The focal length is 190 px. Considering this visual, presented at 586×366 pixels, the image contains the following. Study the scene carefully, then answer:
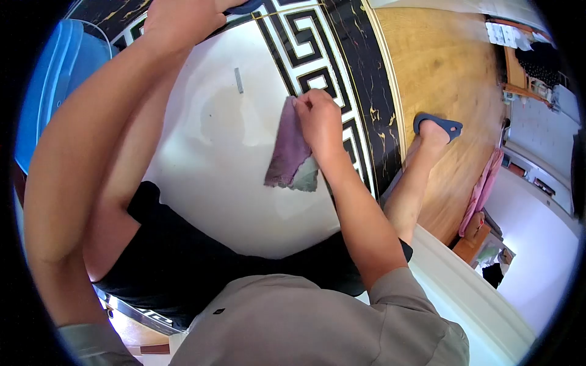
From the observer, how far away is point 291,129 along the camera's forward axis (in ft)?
1.177

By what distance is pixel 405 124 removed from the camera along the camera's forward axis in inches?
20.15

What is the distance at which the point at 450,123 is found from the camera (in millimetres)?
495

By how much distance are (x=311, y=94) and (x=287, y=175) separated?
0.560 feet

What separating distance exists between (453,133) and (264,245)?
717 millimetres

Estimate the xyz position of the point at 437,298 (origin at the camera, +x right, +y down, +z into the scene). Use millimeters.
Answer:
(442, 391, 385)

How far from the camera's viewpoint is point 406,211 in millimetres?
465

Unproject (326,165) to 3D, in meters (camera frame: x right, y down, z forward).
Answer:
(0.042, -0.019, 0.299)

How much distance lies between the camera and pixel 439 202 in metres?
0.930

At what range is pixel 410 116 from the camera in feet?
1.667

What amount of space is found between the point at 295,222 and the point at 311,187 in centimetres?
9.8

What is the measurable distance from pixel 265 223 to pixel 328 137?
0.253 m

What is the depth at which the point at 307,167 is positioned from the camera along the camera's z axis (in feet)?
1.317

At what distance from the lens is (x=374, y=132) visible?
456 millimetres

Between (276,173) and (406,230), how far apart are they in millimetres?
398

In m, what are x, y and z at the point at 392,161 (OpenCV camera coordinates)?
(0.284, -0.051, 0.532)

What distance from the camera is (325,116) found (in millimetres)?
284

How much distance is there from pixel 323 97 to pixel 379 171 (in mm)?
326

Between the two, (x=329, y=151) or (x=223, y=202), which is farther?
(x=223, y=202)

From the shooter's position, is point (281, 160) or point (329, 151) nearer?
point (329, 151)
